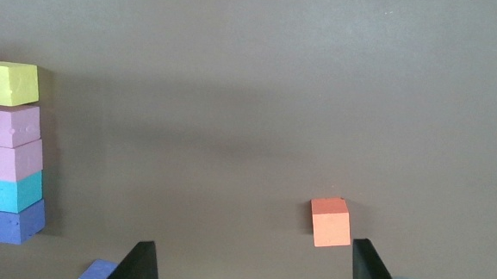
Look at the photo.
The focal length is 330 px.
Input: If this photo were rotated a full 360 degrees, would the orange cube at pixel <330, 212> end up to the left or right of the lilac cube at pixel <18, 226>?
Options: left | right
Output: right
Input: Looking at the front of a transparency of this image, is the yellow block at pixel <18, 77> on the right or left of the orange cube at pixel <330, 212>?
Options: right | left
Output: left
